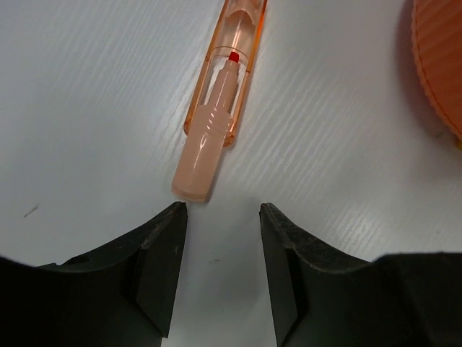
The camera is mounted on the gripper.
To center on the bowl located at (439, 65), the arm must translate right.
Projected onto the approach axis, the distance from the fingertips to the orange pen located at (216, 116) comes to 24 mm.
